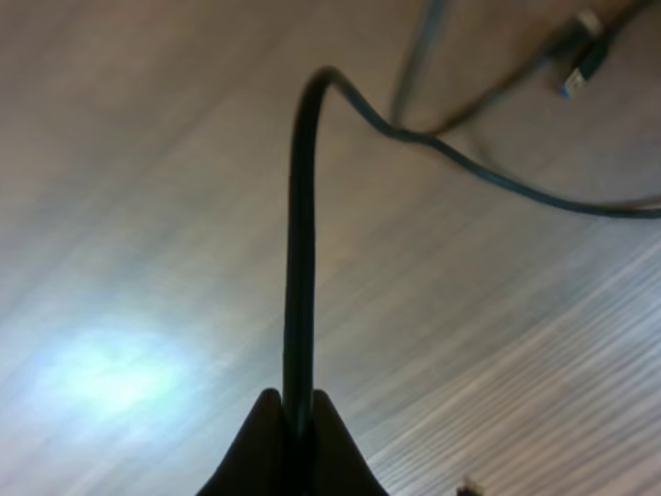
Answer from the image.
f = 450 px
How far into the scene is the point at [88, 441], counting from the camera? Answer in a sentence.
I'd estimate 35.5 cm.
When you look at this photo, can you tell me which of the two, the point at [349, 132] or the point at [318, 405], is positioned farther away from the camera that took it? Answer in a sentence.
The point at [349, 132] sits farther back.
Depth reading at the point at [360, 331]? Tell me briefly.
Looks like 31.4 cm.
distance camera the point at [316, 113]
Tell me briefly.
29.5 cm from the camera.
